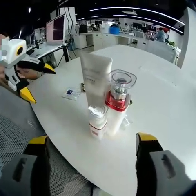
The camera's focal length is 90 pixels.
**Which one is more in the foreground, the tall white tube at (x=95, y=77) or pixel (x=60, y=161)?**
the tall white tube at (x=95, y=77)

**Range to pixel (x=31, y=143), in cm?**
6.6 cm

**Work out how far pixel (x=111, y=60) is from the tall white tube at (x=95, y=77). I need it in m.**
0.039 m

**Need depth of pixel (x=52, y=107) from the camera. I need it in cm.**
28.1 cm

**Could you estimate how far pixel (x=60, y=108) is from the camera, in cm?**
27.7 cm

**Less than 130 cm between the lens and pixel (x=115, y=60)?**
yes

